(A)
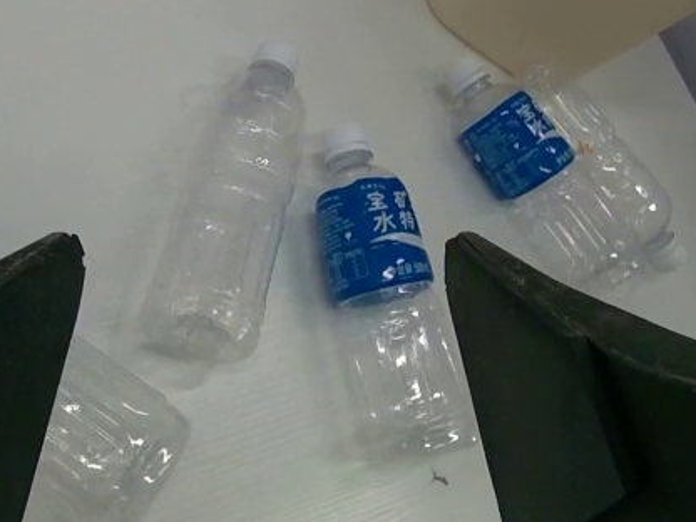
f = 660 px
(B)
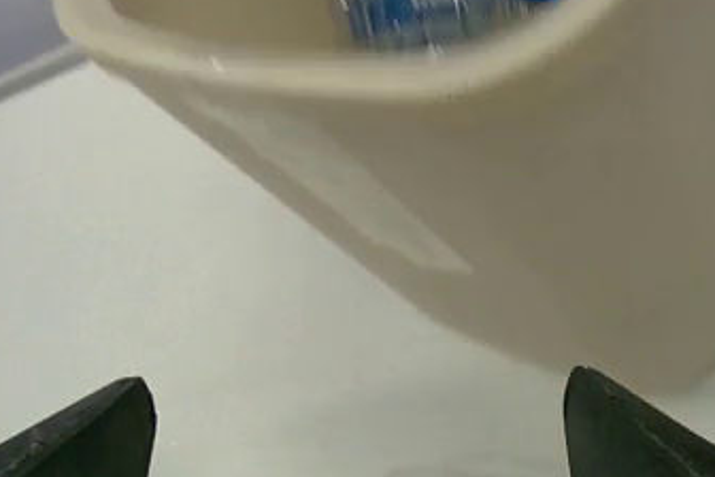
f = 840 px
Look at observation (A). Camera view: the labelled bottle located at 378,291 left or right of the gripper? right
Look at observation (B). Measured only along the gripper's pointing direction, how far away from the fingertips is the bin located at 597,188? 83 millimeters
